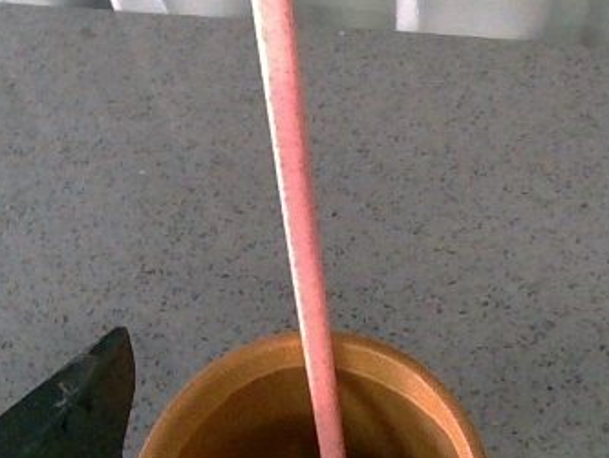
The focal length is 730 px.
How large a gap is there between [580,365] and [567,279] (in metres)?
0.044

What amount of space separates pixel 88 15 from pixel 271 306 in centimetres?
28.6

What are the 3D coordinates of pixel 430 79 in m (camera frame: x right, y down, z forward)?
(0.076, -0.090, 0.432)

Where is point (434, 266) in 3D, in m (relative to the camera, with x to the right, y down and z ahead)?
(0.063, 0.018, 0.352)

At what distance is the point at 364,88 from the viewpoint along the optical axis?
0.434m

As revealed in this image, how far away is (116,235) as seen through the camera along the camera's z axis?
0.394 m

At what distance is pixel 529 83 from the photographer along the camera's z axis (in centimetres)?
41.8

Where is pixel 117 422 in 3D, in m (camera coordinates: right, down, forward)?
(-0.024, 0.025, 0.097)

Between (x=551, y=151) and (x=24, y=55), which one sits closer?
(x=551, y=151)

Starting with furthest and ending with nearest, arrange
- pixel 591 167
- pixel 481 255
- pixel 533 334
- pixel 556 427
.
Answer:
pixel 591 167 > pixel 481 255 > pixel 533 334 > pixel 556 427

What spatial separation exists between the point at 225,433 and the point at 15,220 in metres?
0.262

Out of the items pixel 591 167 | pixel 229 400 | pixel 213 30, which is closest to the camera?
pixel 229 400

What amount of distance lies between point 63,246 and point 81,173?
51 mm

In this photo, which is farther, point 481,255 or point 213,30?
point 213,30

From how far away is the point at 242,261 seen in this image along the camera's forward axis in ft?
1.218

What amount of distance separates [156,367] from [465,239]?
0.159 metres

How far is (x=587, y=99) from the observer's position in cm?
40.3

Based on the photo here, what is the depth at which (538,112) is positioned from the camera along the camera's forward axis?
403 millimetres

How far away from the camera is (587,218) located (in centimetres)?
35.6

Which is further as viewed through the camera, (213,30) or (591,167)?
(213,30)

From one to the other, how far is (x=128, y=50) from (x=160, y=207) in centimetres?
14.4

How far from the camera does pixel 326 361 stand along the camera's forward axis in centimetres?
18.0

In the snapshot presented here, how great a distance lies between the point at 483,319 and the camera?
0.331 meters
